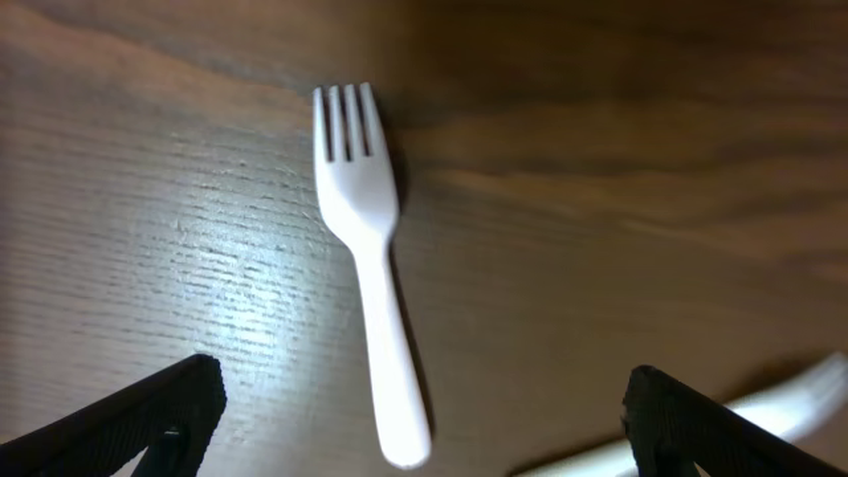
Compute the lateral displacement of the fork seen at (354, 179) from the center of the fingertips. Use a full sentence.
Answer:
The lateral offset of the fork seen at (354, 179) from the gripper fingertips is 2.1 cm left.
To aim straight at the fork seen at (354, 179), how far up or down in the end effector's frame should the gripper travel? Use a full sentence.
Answer:
Viewed through the wrist-mounted camera, the fork seen at (354, 179) is displaced vertically from the gripper's boresight by 3.1 cm up.
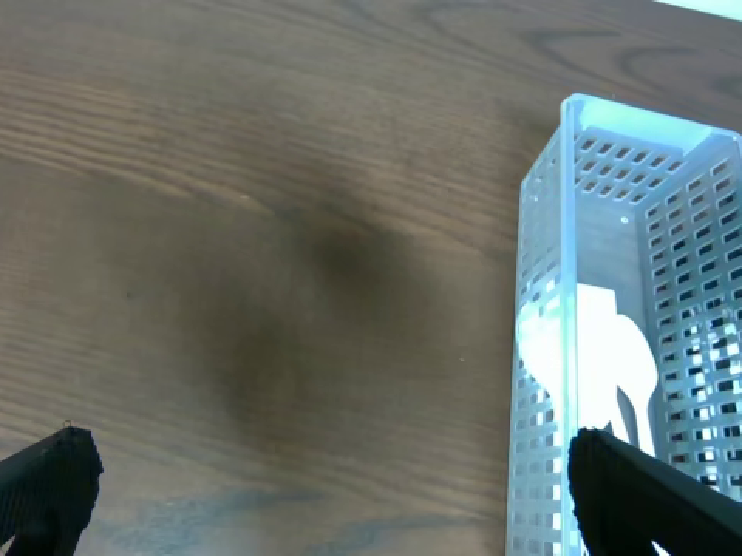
Compute the lateral displacement of the white basket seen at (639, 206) from the center of the fingertips. Use a full sentence.
Answer:
The lateral offset of the white basket from the gripper fingertips is 25.2 cm right.
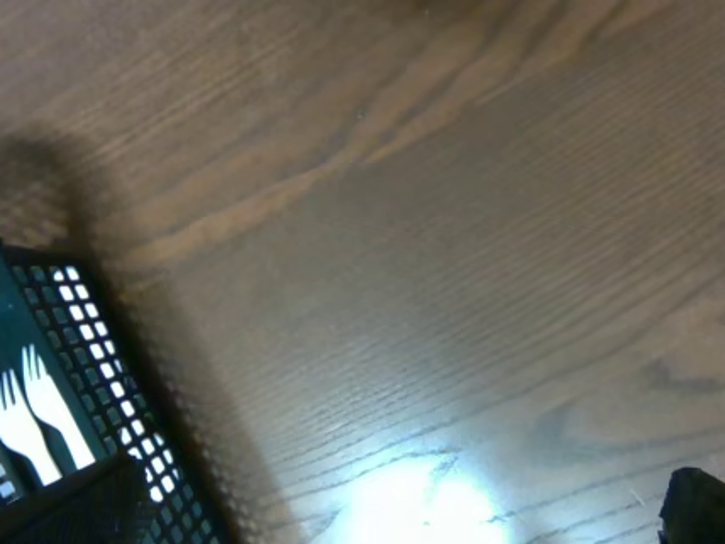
Compute the lateral displacement of the fork seen at (12, 421) from the center of the fingertips. Use a full sentence.
Answer:
The lateral offset of the fork seen at (12, 421) from the gripper fingertips is 24.7 cm left.
